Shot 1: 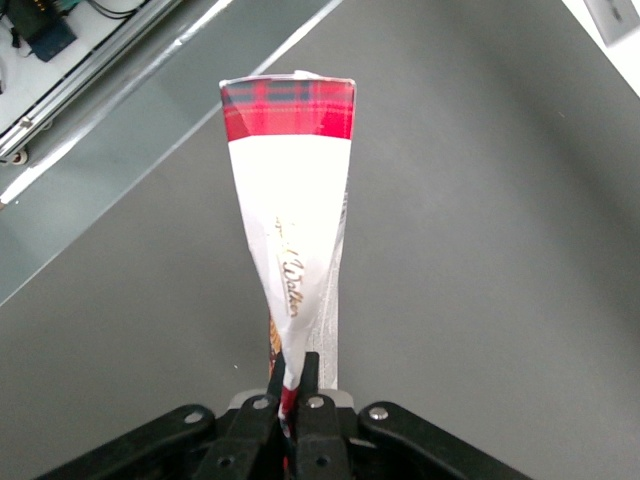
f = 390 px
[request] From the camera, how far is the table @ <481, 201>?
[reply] Its depth is about 55.6 cm.
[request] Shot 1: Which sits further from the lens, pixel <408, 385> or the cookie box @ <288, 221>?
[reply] Probably pixel <408, 385>.
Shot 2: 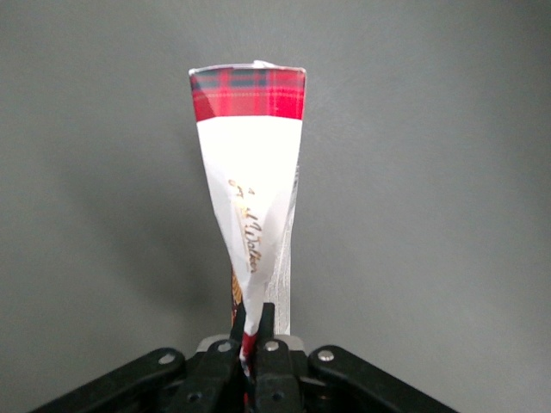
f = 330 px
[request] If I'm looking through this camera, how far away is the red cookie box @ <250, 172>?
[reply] I'd say 12.2 cm.
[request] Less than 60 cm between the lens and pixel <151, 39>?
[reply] yes
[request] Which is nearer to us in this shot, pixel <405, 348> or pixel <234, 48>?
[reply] Looks like pixel <234, 48>.
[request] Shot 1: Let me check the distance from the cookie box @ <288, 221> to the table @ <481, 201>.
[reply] I get 49.8 cm.
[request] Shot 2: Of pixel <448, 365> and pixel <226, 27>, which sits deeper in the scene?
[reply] Pixel <448, 365> is the farther one.
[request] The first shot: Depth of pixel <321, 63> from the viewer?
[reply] Roughly 55.3 cm from the viewpoint.
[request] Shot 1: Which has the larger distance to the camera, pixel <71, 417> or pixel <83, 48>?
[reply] pixel <83, 48>
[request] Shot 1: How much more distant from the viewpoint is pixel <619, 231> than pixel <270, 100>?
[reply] Pixel <619, 231> is 42.7 cm farther back.
